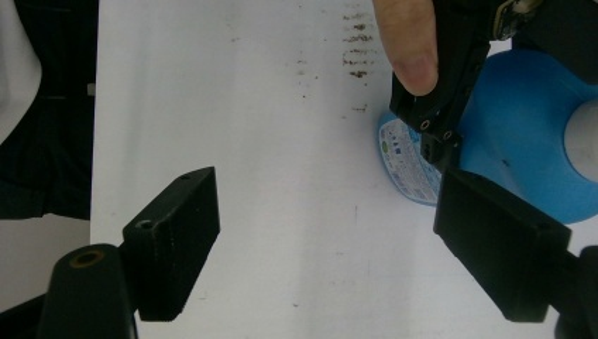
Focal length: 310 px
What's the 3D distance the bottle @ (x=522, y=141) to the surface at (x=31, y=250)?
105 centimetres
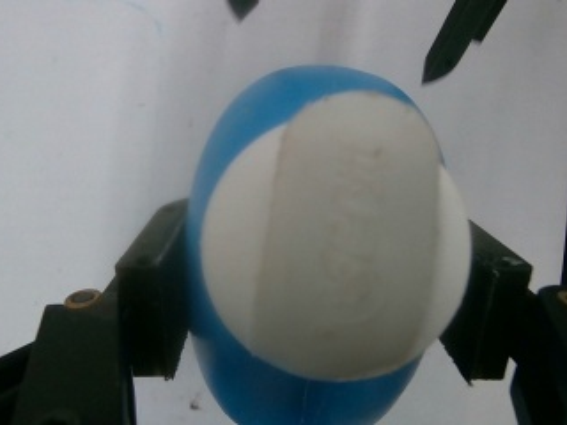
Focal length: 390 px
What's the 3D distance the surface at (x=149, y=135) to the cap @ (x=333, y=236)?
25 centimetres
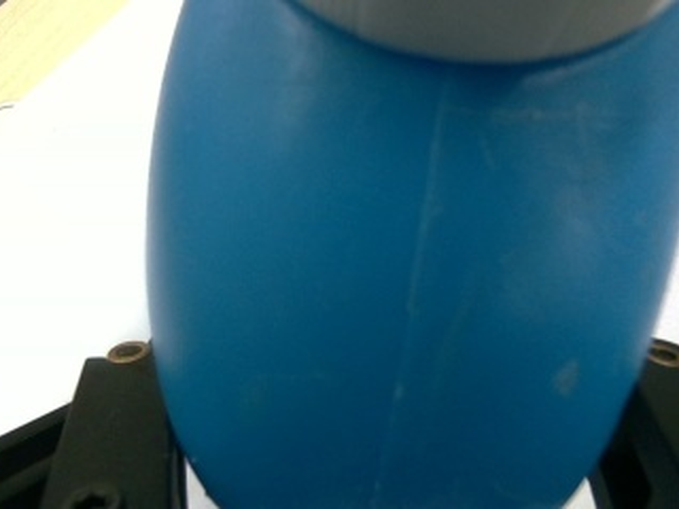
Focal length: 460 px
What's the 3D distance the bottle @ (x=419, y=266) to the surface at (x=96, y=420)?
5 centimetres
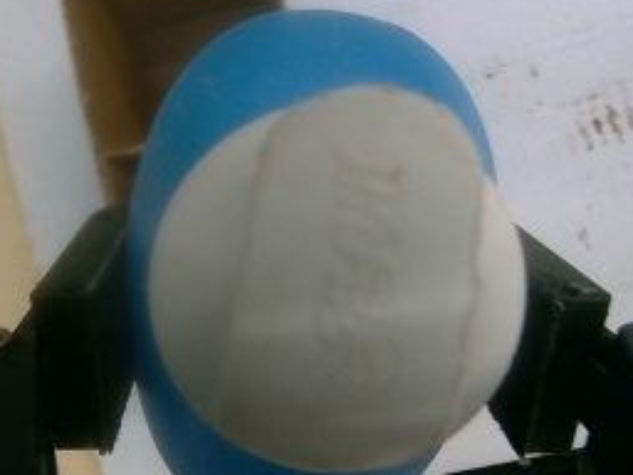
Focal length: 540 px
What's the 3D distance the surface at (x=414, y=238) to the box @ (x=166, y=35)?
37 centimetres
